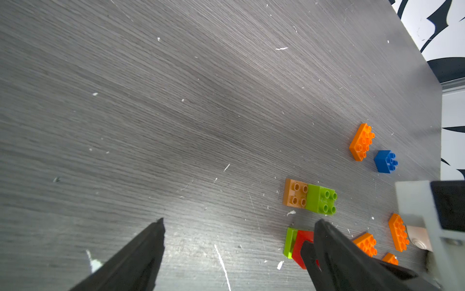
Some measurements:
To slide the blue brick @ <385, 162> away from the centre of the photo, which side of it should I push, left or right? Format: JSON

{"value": "left"}

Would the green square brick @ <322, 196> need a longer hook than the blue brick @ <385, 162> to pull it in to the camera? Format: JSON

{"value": "no"}

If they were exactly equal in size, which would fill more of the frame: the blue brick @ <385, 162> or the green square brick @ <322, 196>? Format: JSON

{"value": "the green square brick"}

